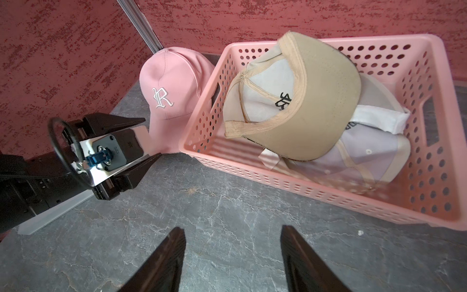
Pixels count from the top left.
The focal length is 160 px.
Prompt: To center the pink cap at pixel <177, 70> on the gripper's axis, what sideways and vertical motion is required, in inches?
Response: 4.6 to the left / 2.4 up

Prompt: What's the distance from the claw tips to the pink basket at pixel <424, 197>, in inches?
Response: 10.0

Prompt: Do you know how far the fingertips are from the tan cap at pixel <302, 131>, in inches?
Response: 8.9

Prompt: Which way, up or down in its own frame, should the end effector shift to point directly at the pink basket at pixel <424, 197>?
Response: down

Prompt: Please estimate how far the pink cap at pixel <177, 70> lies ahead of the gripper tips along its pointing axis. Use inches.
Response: 12.4

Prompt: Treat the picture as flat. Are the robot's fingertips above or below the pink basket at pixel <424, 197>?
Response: below

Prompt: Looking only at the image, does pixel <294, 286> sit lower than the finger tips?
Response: yes

